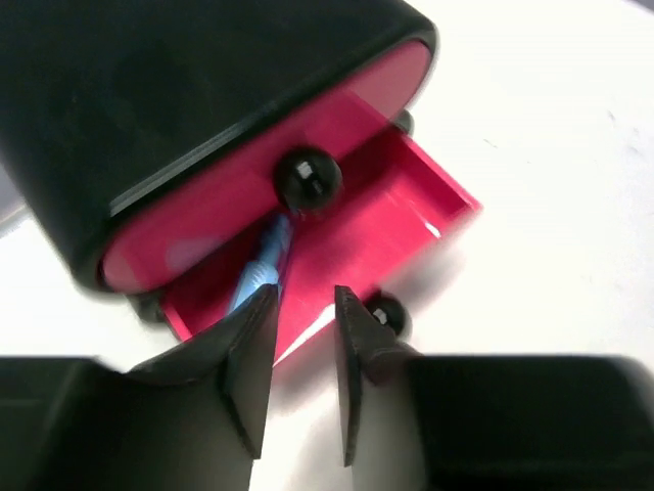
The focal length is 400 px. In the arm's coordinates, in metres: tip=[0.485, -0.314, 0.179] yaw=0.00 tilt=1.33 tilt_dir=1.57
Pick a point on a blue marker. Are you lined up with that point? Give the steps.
Blue marker: pixel (261, 271)
Going straight down, the gripper lands at: (308, 366)
Gap right in the picture: about -0.025 m
Gap up in the picture: about 0.034 m
Picture right, in the arm's axes = (cos(yaw), sin(yaw)) = (cos(0.00), sin(0.00)) = (1.000, 0.000)
Picture up, in the arm's axes = (-sin(yaw), cos(yaw)) = (0.000, 1.000)
Move = gap right * picture right + gap up * picture up = -0.025 * (1.000, 0.000) + 0.034 * (0.000, 1.000) = (-0.025, 0.034) m
New position = tip + move = (0.485, -0.314) + (-0.025, 0.034) = (0.460, -0.280) m
Distance to move = sqrt((-0.025)^2 + 0.034^2) = 0.042 m
Lined up (within 0.02 m)? 0.042 >= 0.02, so no
